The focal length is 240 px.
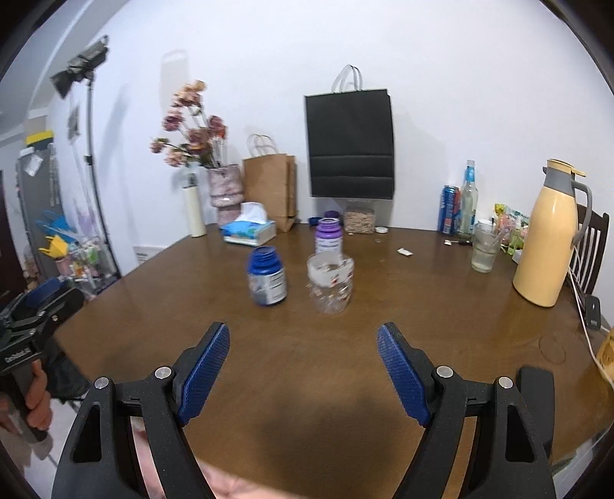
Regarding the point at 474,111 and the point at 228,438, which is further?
the point at 474,111

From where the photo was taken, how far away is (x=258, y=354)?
0.32 m

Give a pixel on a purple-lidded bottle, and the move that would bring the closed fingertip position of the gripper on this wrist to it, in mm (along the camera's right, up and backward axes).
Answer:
[328, 238], offset (54, 86, -399)

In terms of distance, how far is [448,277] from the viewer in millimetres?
461

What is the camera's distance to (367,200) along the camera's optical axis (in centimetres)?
74.5

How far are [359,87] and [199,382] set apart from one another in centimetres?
82.6

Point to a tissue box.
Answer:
(249, 230)

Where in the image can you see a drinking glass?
[485,248]

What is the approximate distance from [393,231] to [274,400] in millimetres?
651

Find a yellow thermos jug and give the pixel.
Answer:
(548, 238)

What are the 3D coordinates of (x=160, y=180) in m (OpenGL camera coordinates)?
(-0.720, 0.402, -0.976)

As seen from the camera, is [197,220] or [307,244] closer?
[307,244]

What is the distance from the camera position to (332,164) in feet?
2.09

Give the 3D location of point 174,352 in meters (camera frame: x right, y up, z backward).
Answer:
(-0.203, -0.146, -0.311)

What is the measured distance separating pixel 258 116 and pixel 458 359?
2.941ft

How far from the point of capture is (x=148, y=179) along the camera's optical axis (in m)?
0.99

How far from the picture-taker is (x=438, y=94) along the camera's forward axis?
1.719 feet

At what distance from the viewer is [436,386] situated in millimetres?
66

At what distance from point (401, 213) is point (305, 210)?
34.6cm

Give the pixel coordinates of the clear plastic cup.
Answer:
[330, 284]

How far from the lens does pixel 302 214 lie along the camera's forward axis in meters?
0.86

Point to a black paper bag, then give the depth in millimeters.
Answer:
(351, 146), 593 millimeters
